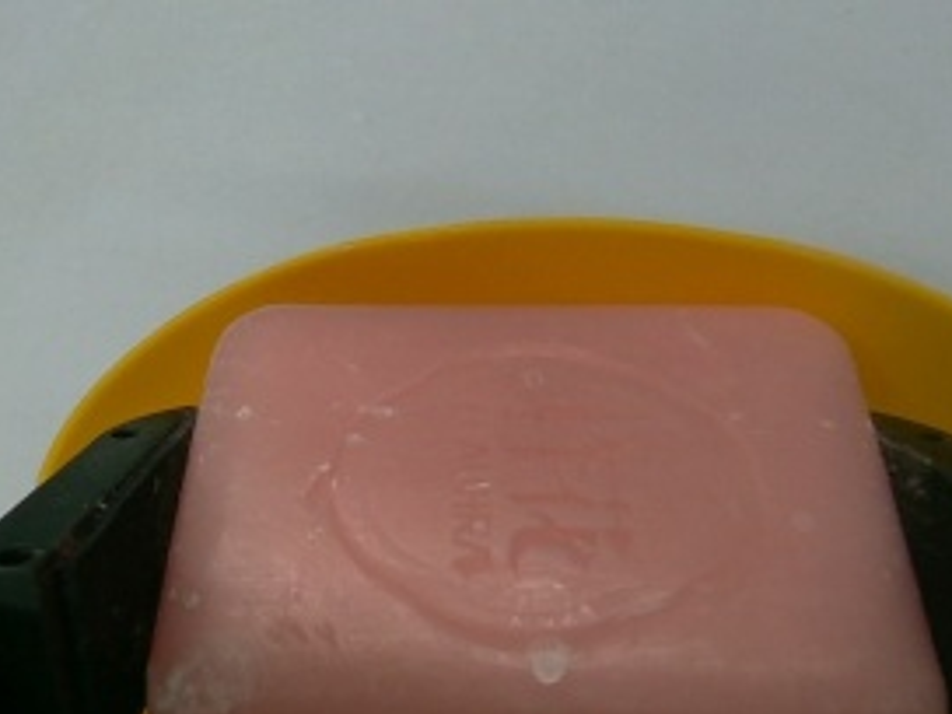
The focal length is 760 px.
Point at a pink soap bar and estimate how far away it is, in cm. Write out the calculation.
Position in the image: (540, 561)
Opposite edges: (176, 539), (901, 539)
Size in pixels = 901 − 176 = 725 px
Physical size ≈ 7.4 cm
Depth = focal length × physical size / size in pixels = 760 × 7.4 / 725 = 7.8 cm
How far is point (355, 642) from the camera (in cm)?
7.1
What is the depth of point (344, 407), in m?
0.082
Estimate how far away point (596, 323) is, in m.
0.086
